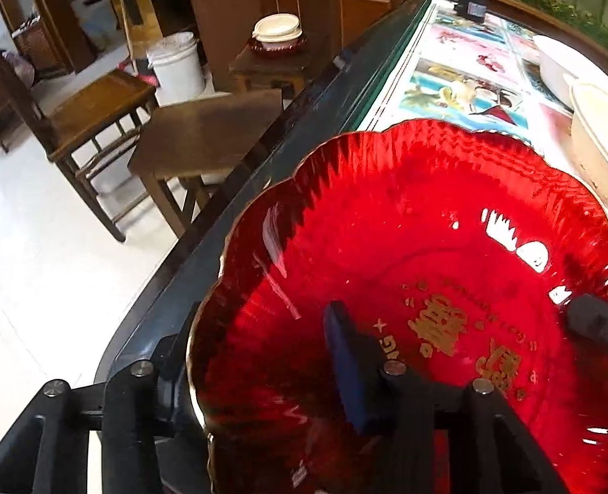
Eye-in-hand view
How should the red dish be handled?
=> Grip the rim gently, keep level
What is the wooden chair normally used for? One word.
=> Sitting
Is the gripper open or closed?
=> It's open
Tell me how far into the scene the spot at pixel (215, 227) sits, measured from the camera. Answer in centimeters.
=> 16.4cm
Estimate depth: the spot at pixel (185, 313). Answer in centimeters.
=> 13.4cm
